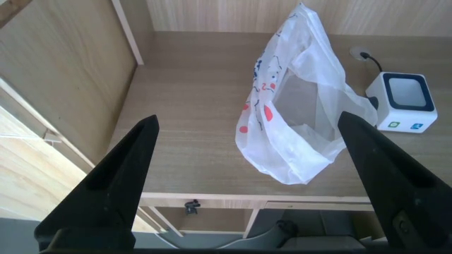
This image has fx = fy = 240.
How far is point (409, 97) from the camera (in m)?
0.460
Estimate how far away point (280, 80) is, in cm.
42.2
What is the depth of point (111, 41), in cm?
48.3
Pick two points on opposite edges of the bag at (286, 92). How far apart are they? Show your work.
Actual span ≈ 23.2 cm
Edge pixels: (257, 59), (339, 151)
Apparent span = √((339 - 257)² + (151 - 59)²) = 123 px
